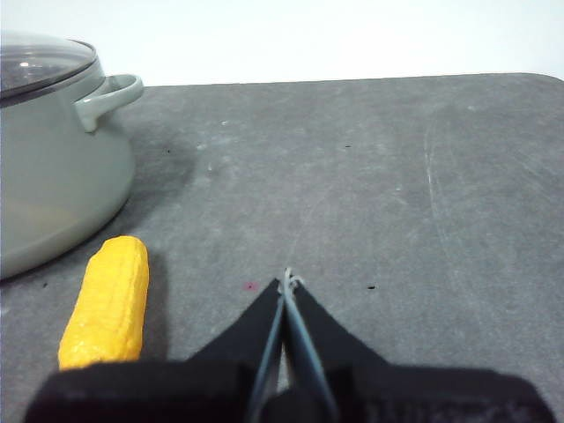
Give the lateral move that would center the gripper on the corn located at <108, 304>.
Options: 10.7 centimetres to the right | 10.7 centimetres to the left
10.7 centimetres to the left

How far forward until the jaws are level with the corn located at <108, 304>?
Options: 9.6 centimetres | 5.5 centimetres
9.6 centimetres

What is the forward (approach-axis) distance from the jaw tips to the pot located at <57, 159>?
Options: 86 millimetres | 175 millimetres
175 millimetres

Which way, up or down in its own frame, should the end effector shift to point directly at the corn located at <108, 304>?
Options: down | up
down

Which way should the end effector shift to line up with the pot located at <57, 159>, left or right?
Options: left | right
left

